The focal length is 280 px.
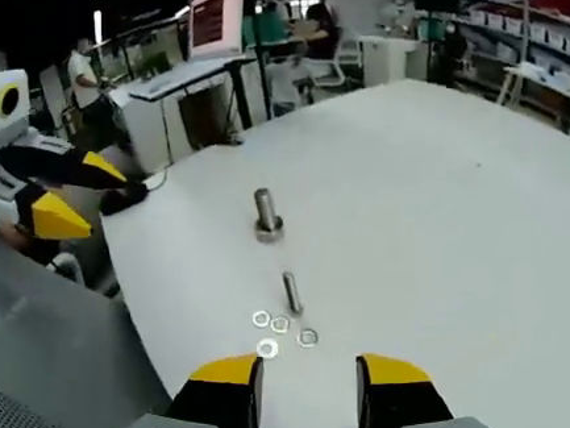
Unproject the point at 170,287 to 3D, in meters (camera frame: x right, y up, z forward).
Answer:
(-0.141, -0.088, 0.311)

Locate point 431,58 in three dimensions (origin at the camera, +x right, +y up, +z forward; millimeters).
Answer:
(1968, 2203, 3024)

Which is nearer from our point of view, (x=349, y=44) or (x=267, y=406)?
(x=267, y=406)

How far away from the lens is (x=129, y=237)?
0.405 m

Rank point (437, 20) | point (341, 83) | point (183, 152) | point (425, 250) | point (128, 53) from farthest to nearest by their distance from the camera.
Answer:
point (128, 53) > point (437, 20) > point (341, 83) > point (183, 152) > point (425, 250)

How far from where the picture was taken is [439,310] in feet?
0.772

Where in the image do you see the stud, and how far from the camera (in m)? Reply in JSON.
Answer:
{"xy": [290, 293], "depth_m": 0.245}

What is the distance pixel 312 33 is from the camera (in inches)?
82.84

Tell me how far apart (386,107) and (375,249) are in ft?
1.796

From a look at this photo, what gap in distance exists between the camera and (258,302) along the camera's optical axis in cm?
27.9

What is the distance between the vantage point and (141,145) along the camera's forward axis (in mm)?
1921

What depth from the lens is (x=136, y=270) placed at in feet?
1.124

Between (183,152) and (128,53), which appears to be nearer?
(183,152)

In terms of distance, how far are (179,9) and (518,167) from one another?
18.432 feet

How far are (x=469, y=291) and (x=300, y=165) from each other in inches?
13.57

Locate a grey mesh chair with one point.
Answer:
(1, 368)

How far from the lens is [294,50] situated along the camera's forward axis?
2.227 m

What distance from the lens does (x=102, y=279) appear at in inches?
25.66

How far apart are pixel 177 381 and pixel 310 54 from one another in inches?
100.88
